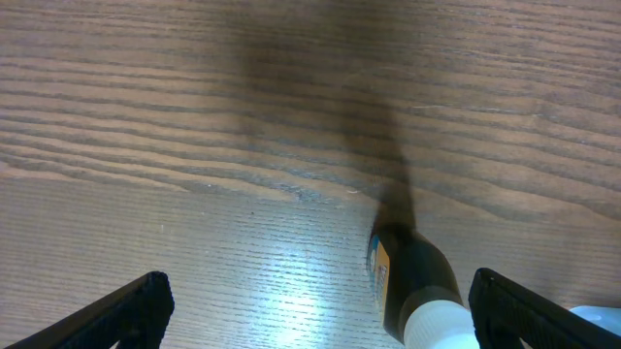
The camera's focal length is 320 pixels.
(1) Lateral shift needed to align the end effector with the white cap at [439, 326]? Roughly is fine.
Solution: 4 cm right
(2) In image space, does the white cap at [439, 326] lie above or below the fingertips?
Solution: below
